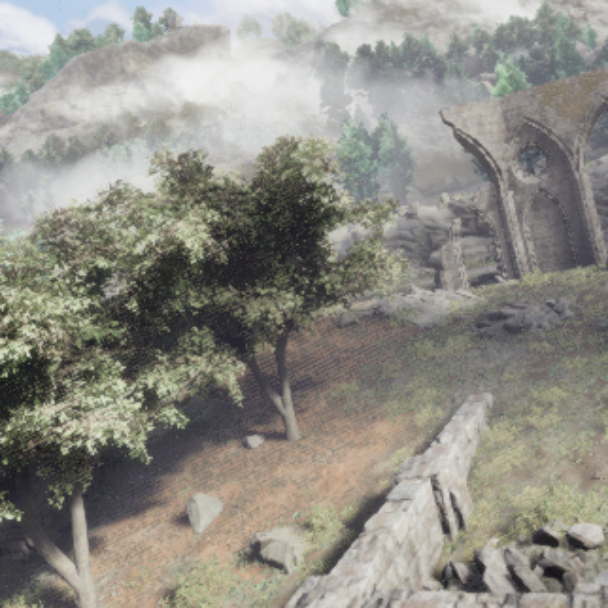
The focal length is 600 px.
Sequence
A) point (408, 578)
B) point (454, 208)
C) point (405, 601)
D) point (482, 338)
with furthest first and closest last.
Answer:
point (454, 208) > point (482, 338) > point (408, 578) > point (405, 601)

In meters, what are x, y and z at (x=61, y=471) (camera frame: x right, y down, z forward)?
(-5.45, 3.72, 15.94)

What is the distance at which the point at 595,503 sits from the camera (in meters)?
13.5

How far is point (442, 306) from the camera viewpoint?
28965 mm

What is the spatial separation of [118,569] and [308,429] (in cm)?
678

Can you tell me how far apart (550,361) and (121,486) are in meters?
15.0

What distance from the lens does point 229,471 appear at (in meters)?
20.9

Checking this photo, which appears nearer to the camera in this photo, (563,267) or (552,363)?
(552,363)

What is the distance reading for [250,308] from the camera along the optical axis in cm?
1764

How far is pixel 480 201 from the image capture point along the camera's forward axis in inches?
1210

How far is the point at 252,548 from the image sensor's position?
16553 mm

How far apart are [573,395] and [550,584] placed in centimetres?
793

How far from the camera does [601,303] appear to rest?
23811mm

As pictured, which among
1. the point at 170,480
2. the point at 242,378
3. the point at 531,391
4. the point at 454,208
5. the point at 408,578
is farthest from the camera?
the point at 454,208

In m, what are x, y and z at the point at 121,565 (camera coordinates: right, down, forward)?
(-4.55, 6.69, 18.13)

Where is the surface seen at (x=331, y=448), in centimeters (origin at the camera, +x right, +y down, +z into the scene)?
(105, 444, 2014)

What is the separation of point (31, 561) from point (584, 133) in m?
28.1

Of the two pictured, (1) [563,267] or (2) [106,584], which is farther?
(1) [563,267]

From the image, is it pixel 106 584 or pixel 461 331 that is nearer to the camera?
pixel 106 584

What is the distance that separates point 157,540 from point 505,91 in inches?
1845

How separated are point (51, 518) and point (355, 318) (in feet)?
50.9

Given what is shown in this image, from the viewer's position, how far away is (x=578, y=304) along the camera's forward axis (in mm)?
24333

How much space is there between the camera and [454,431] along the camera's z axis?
1688cm
